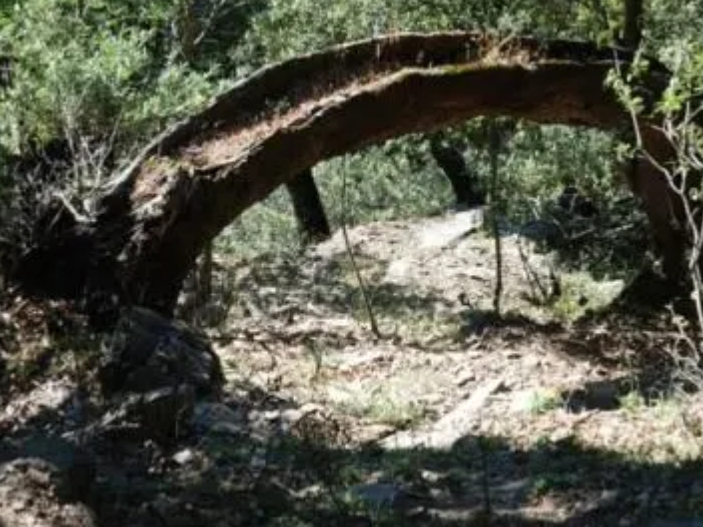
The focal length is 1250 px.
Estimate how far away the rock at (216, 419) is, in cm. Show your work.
Edge pixels: (191, 418), (246, 424)
True size ~ 32.7 cm
Apparent size = sqrt((246 - 191)**2 + (424 - 418)**2) = 55 px
Distance from the camera = focal length * true size / apparent size = 1250 * 32.7 / 55 = 743.2 cm
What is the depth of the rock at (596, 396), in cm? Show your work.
Edge pixels: (565, 398), (621, 394)
True size ~ 37.6 cm
Apparent size = sqrt((621 - 565)**2 + (398 - 394)**2) = 56 px
Distance from the camera = focal length * true size / apparent size = 1250 * 37.6 / 56 = 839.3 cm
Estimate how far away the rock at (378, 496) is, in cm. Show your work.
Edge pixels: (348, 495), (401, 495)
True size ~ 26.2 cm
Apparent size = 401 - 348 = 53 px
Distance from the camera = focal length * true size / apparent size = 1250 * 26.2 / 53 = 617.9 cm
